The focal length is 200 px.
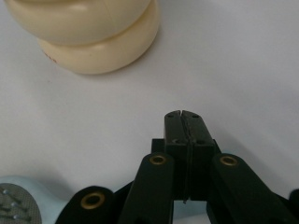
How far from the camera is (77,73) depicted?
174 mm

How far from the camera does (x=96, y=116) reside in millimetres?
155

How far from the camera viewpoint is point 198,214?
0.372 ft

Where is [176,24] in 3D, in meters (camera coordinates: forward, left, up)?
(0.183, -0.024, 0.079)

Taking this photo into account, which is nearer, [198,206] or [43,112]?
[198,206]

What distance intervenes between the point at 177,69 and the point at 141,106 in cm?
4.3

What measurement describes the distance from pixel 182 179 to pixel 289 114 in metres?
0.11

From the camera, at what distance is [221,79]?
15.4 cm

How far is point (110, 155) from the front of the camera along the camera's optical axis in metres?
0.14

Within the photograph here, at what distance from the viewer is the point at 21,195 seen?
11.7 centimetres

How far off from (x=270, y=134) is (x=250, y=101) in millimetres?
27

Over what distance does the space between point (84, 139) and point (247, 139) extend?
113mm

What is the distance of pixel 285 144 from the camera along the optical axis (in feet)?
0.42

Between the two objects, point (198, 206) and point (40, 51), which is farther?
point (40, 51)

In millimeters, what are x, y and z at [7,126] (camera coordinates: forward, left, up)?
(162, 109, -11)

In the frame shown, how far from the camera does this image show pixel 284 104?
0.14 meters
